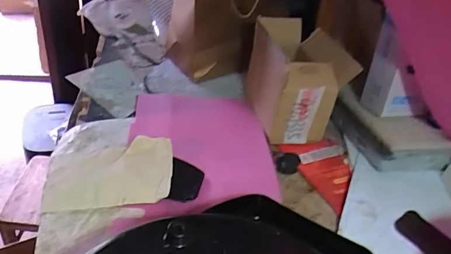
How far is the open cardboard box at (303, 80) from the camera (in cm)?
74.5
